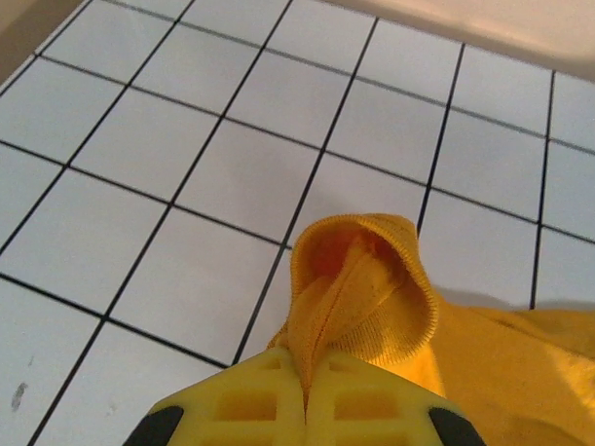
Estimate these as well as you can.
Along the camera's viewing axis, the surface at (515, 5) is 39.5 centimetres out.
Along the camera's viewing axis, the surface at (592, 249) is 32.4 centimetres out.
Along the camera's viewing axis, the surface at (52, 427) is 24.3 centimetres out.
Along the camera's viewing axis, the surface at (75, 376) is 25.7 centimetres out.
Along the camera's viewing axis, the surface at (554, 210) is 33.8 centimetres out.
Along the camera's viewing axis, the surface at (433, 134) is 36.7 centimetres out.
